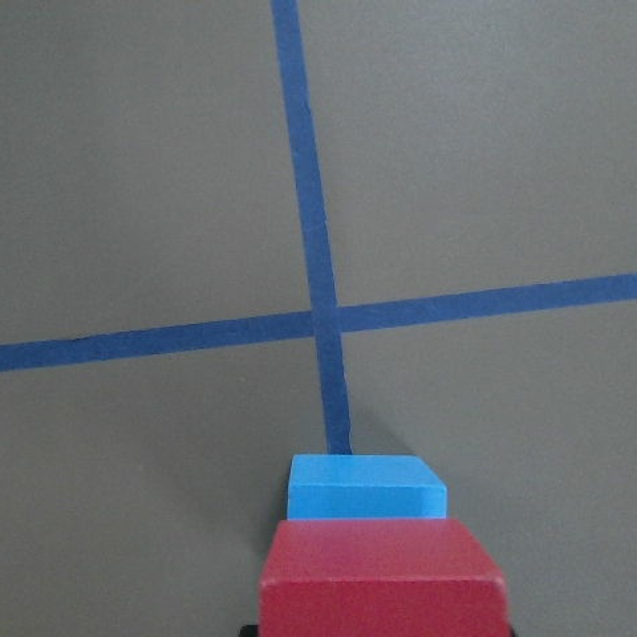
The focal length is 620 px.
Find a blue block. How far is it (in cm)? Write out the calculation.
Position in the image: (365, 487)
Endpoints: (288, 487), (445, 487)
Size in the image = 445 - 288 = 157 px
Physical size ~ 4.7 cm
Depth = focal length * physical size / size in the image = 620 * 4.7 / 157 = 18.6 cm
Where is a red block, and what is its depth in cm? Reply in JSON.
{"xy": [382, 577], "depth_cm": 13.0}
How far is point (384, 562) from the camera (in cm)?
13.9
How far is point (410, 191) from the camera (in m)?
0.24
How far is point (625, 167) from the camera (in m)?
0.24
